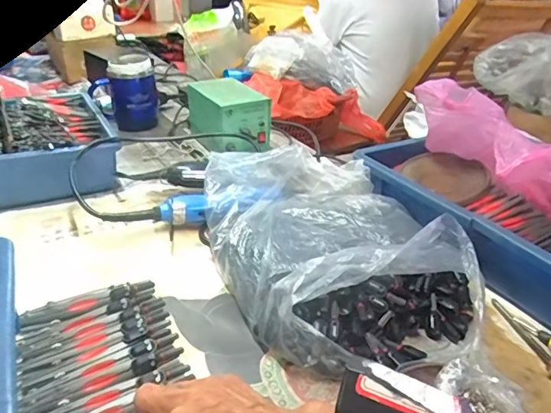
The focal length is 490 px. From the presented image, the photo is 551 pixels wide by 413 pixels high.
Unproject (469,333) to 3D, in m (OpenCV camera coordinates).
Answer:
(0.185, 0.121, 0.464)

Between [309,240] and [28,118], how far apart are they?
0.456m

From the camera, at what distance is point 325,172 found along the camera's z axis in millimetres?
628

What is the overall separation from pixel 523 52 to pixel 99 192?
79.5cm

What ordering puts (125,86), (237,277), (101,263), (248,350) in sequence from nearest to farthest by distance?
(248,350) → (237,277) → (101,263) → (125,86)

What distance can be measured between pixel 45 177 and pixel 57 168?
2.1 centimetres

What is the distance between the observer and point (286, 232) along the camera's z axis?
52.2 centimetres

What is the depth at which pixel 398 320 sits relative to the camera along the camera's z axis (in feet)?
1.515

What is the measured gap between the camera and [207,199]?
2.019 feet

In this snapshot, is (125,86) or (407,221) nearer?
(407,221)

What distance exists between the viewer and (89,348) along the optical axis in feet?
1.375

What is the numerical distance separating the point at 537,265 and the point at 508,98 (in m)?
0.544

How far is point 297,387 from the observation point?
0.413 metres

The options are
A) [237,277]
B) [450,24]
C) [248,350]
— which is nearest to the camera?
[248,350]

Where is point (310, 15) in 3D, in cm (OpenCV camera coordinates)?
(8.1, -44.2, 112.6)

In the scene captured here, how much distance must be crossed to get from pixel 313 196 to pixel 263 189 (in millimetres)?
66

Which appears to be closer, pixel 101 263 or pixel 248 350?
pixel 248 350

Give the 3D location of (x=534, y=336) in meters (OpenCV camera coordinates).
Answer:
(0.249, 0.125, 0.467)

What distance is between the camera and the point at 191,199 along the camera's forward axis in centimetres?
61.5

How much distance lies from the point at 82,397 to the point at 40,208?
0.348 metres

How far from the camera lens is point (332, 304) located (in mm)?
464

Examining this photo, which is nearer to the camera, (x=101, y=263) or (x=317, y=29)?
(x=101, y=263)

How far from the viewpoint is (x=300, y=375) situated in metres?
0.422
